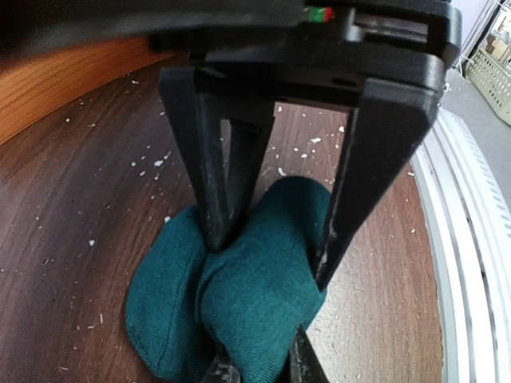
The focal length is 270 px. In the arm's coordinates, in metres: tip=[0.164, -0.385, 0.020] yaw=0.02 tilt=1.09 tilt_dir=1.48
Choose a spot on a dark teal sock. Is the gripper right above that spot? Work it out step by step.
Dark teal sock: pixel (258, 290)
Where the gripper would land: (265, 336)
Gap right in the image: about -0.006 m
Gap up in the image: about 0.011 m
Image right, in the arm's axes = (cos(yaw), sin(yaw)) = (cos(0.02), sin(0.02)) = (1.000, 0.020)
Image up, in the arm's axes = (-sin(yaw), cos(yaw)) = (-0.020, 1.000)
Move = gap right * image right + gap up * image up = -0.006 * (1.000, 0.020) + 0.011 * (-0.020, 1.000) = (-0.006, 0.011) m
New position = tip + move = (0.164, -0.385) + (-0.006, 0.011) = (0.158, -0.374) m
Length of the move = sqrt((-0.006)^2 + 0.011^2) = 0.013 m
Lined up (within 0.02 m)? 0.013 < 0.02, so yes
